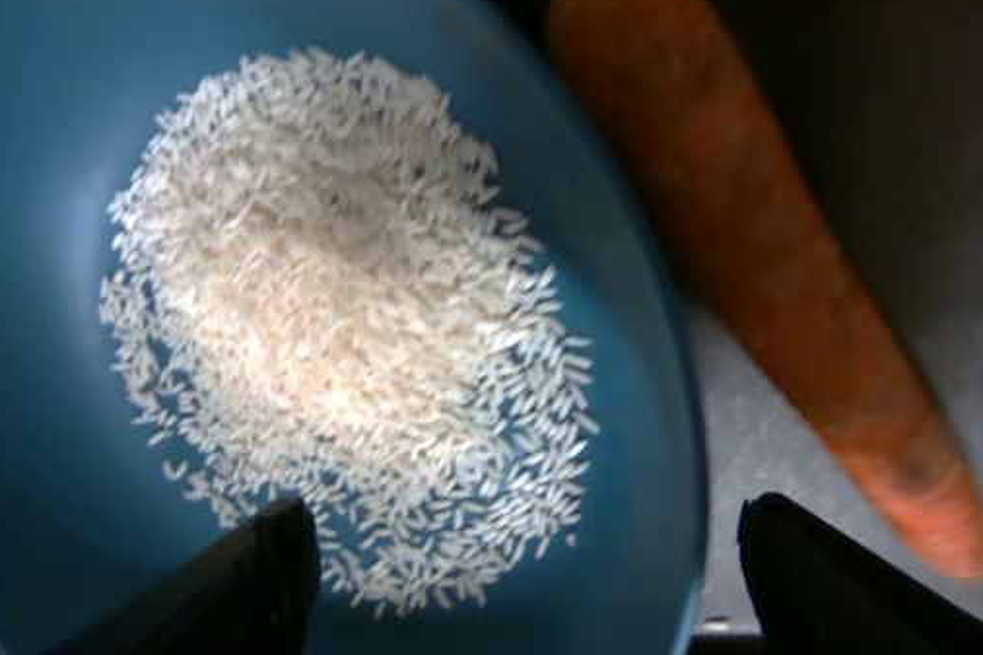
Would panning the wrist camera slightly left bring the carrot nearer the image centre?
no
To keep the carrot in view, which half of the photo should you cover, the right or left?
left
